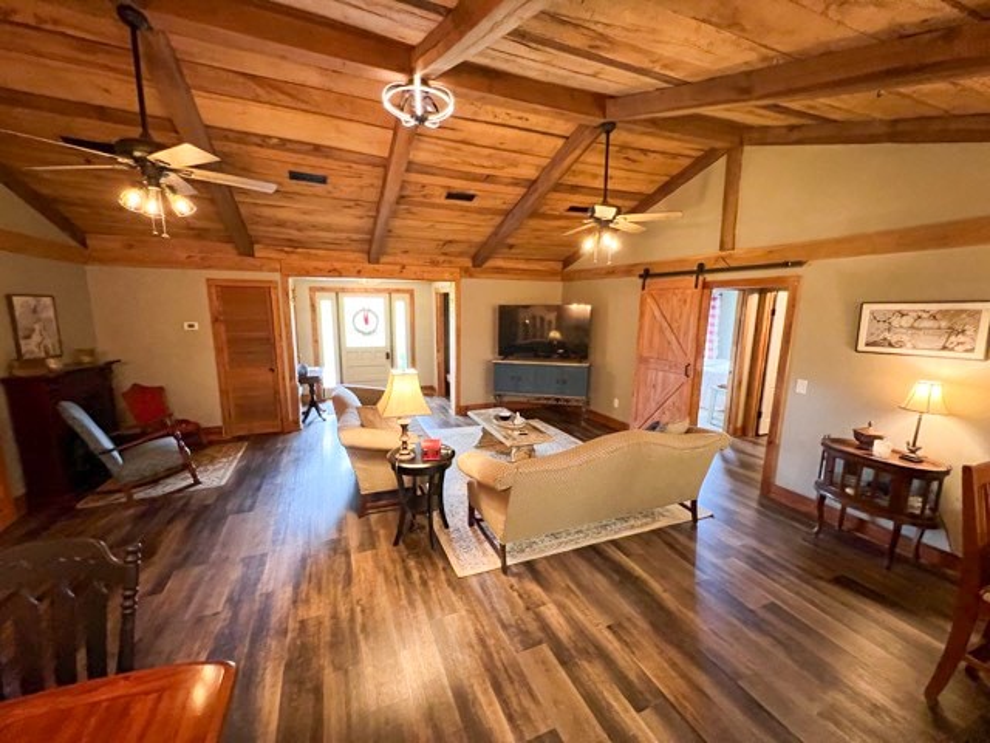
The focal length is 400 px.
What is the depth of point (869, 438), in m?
3.107
